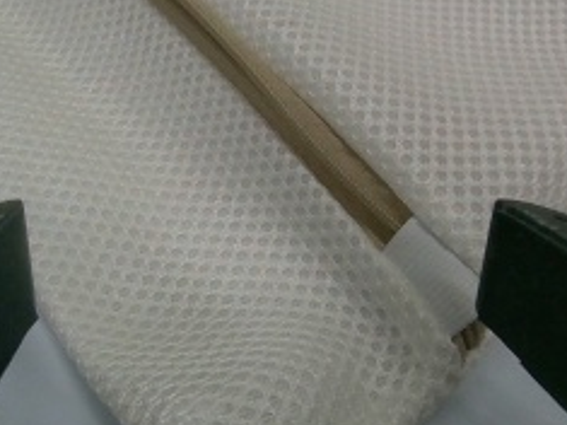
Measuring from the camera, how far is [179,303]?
0.119 m

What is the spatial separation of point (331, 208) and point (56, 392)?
0.075 m

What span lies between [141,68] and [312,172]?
0.061m

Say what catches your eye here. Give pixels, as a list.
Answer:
- mesh bag (174,233)

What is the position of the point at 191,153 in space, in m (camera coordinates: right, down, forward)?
(-0.025, -0.016, 0.139)

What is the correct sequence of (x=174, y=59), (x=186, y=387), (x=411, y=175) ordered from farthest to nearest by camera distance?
(x=174, y=59)
(x=411, y=175)
(x=186, y=387)

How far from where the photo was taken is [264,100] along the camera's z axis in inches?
5.46

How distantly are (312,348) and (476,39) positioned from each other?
10.1cm

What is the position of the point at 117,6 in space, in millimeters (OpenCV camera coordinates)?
(-52, -64, 157)

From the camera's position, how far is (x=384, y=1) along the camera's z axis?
0.159 m

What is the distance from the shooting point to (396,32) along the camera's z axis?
0.493 ft

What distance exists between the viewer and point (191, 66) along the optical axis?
147 millimetres

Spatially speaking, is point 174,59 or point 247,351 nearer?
point 247,351

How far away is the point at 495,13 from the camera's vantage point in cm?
16.2

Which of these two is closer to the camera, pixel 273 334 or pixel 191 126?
pixel 273 334

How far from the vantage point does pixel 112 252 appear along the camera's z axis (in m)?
0.123

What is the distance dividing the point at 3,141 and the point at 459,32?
0.433 feet

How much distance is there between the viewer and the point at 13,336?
80 millimetres
